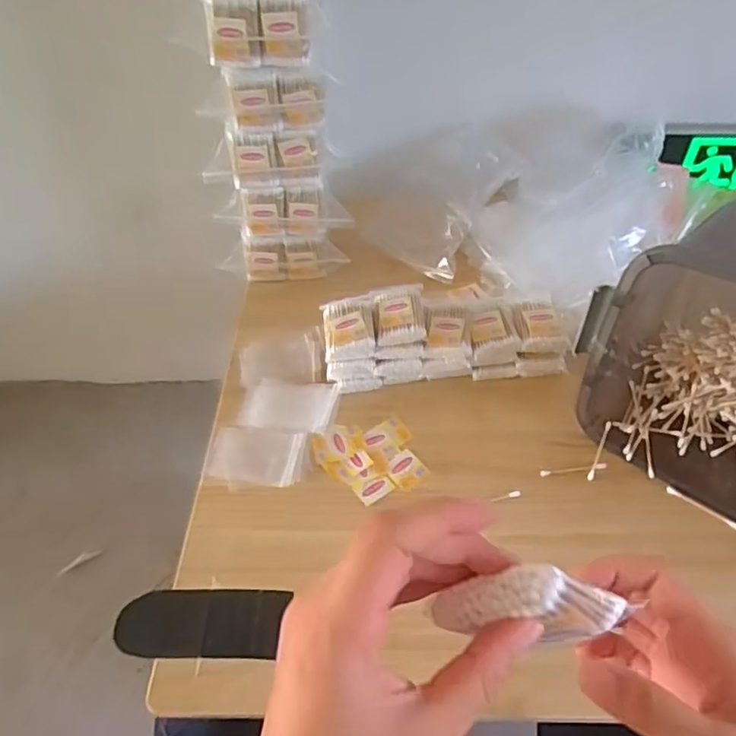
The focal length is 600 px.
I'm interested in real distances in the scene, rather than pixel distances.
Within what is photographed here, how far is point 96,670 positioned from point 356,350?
2.570 ft

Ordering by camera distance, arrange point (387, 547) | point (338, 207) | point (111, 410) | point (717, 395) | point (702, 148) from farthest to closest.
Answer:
point (111, 410) > point (702, 148) > point (338, 207) > point (717, 395) > point (387, 547)

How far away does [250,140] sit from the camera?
73.1 cm

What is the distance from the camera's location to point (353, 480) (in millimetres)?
647

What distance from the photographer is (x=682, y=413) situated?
2.125 feet

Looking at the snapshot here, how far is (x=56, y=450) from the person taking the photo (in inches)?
48.22

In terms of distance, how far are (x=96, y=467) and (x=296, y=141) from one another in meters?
0.809

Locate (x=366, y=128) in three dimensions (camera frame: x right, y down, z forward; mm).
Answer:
(-2, -499, 1251)

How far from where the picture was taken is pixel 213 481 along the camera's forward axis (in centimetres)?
64.9

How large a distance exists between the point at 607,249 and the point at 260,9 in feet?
1.550

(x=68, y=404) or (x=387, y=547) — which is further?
(x=68, y=404)

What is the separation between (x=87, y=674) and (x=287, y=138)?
927 mm

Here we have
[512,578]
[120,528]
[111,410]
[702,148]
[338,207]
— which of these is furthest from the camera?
[111,410]

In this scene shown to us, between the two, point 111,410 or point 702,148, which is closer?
point 702,148

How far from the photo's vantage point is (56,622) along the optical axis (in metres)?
1.018

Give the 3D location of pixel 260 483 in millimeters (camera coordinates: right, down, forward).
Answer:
(-116, 126, 651)

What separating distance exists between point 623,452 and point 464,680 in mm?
490

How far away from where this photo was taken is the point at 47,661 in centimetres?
99.4

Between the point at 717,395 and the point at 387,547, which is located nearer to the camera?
the point at 387,547

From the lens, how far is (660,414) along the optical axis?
65.7cm

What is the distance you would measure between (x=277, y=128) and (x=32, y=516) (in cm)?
86.9

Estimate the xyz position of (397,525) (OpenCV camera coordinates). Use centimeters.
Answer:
(1.0, 5.5, 21.0)

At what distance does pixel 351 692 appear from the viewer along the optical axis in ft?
0.658
